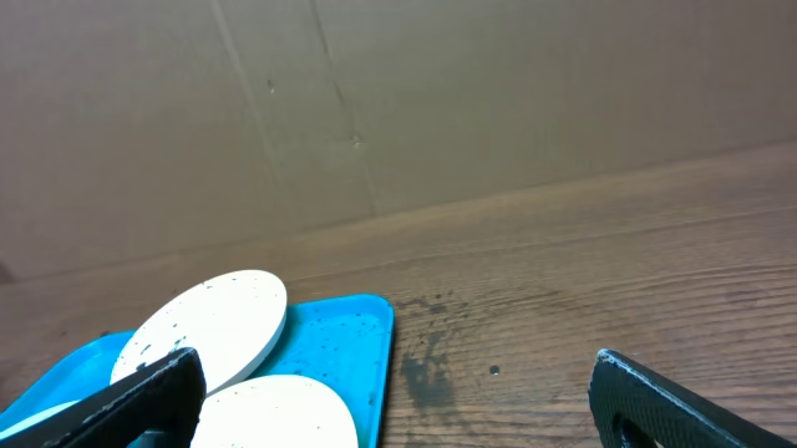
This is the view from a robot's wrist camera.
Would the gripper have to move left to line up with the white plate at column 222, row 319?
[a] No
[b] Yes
[b] Yes
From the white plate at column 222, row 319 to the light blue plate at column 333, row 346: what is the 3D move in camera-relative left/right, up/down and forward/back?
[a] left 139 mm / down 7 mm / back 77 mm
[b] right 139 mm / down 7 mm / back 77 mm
[b] right 139 mm / down 7 mm / back 77 mm
